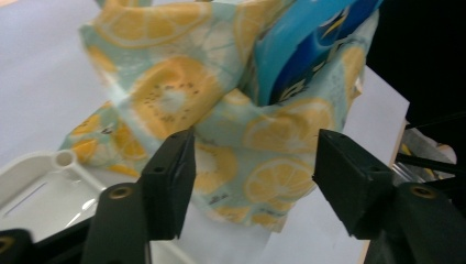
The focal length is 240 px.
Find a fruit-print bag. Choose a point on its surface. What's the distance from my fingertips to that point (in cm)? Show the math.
Where the fingertips would meet: at (253, 147), depth ≈ 11.4 cm
Fruit-print bag: at (259, 156), depth ≈ 14.8 cm
Ahead = object depth - fingertip depth = 14.8 - 11.4 = 3.4 cm
Right of the fingertips ≈ 0.7 cm
Down from the fingertips ≈ 0.8 cm
Total distance = sqrt(ahead^2 + right^2 + down^2) = sqrt(3.4^2 + 0.7^2 + 0.8^2) = 3.6 cm
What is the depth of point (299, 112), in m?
0.122
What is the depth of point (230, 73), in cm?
12.4
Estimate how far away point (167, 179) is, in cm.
6.8
